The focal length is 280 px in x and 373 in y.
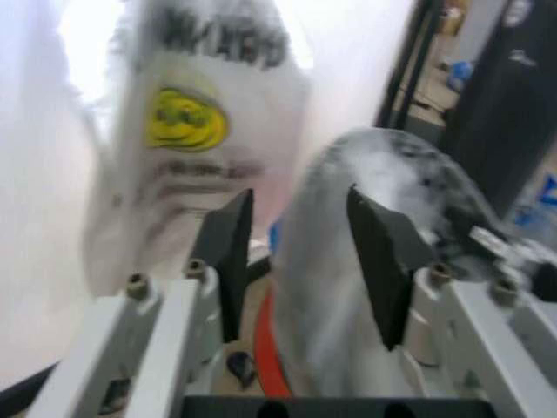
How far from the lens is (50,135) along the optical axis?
1.008 feet

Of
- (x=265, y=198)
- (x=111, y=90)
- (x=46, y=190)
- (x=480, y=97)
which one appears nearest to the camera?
(x=111, y=90)

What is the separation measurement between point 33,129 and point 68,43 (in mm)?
124

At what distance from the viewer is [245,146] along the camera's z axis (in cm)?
40.9

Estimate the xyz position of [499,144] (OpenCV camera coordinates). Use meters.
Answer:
(0.514, -0.110, 0.643)

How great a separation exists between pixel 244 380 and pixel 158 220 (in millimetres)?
302

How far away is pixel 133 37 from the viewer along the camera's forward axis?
236 mm

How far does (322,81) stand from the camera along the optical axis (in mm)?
529

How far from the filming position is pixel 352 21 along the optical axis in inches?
19.79

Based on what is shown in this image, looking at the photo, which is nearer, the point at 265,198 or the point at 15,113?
the point at 15,113

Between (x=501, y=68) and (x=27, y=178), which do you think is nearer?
(x=27, y=178)

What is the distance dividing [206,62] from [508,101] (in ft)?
2.111

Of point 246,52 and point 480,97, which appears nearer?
point 246,52

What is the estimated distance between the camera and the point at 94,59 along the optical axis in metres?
0.226

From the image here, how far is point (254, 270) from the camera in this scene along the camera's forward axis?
698 mm

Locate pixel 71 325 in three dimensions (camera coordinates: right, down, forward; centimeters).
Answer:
(-32.4, 13.8, 44.1)

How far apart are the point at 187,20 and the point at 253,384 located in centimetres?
48.9

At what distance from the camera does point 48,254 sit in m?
0.366

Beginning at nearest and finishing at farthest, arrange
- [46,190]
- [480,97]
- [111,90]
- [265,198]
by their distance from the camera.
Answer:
1. [111,90]
2. [46,190]
3. [265,198]
4. [480,97]

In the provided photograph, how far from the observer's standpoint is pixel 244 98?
375mm

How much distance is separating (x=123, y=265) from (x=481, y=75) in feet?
2.550

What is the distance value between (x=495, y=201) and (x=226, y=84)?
70.8 centimetres

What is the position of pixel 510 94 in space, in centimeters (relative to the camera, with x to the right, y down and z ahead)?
(50.1, -18.4, 59.9)
